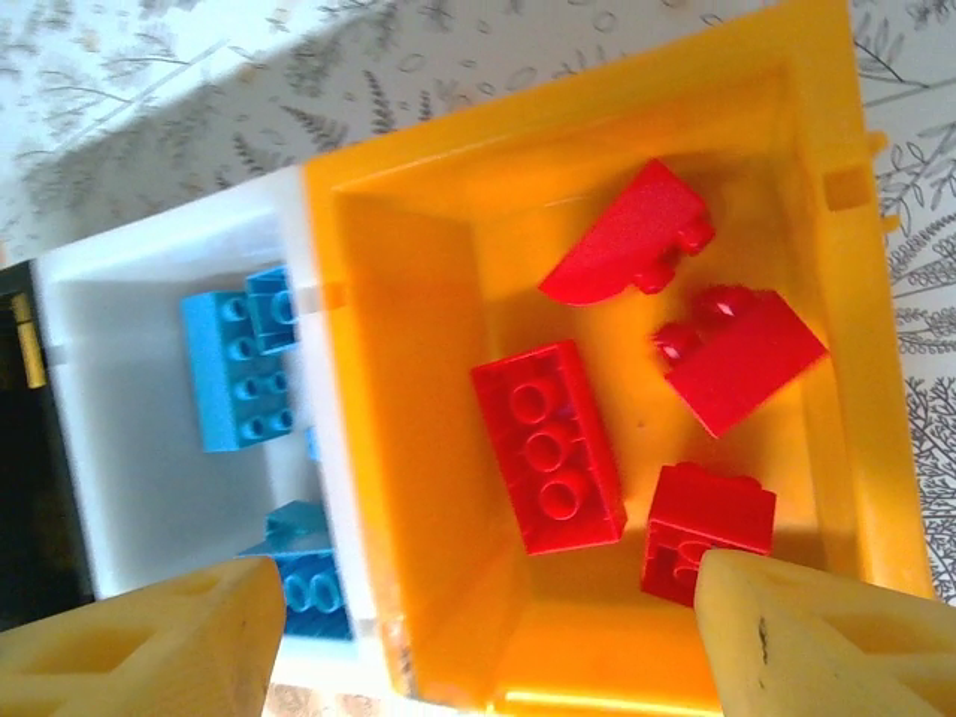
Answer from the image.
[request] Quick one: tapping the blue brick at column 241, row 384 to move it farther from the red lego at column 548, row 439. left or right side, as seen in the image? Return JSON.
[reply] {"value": "right"}
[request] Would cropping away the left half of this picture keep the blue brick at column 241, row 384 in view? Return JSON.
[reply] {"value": "no"}
